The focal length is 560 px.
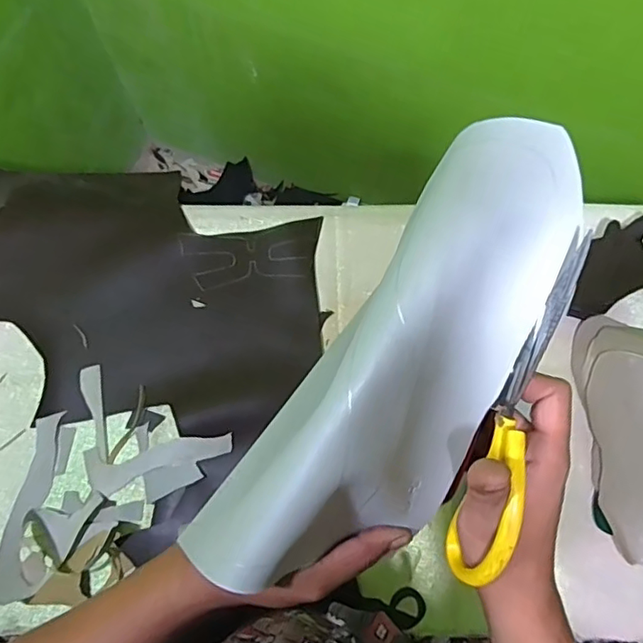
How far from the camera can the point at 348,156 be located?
1.417 metres

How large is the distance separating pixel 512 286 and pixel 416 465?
12.0 centimetres

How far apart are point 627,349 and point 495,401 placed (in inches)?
21.27

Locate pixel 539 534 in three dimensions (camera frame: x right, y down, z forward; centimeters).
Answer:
(12.5, 12.2, 32.3)

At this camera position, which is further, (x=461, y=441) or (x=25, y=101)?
(x=25, y=101)

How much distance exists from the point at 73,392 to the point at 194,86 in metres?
0.868

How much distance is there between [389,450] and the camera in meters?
0.319

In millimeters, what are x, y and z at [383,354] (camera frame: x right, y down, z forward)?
(34, 18, 305)

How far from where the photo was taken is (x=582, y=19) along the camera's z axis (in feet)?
2.836

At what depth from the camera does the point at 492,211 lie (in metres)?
0.299

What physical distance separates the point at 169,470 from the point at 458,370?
547 mm

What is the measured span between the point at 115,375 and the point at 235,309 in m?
0.192

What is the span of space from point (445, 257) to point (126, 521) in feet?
2.047

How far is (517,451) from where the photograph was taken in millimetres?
306

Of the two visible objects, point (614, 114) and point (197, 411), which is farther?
point (614, 114)

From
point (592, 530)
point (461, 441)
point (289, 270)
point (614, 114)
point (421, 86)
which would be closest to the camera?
point (461, 441)

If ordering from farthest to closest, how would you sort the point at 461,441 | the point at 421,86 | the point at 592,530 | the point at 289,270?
the point at 421,86 → the point at 289,270 → the point at 592,530 → the point at 461,441

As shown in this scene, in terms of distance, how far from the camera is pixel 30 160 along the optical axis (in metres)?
1.321

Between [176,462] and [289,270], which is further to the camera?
[289,270]

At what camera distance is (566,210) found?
29.7 centimetres

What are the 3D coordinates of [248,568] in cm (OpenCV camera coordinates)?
(-4.1, 14.0, 31.7)

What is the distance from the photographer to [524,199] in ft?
0.974

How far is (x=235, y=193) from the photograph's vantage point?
163.7 centimetres
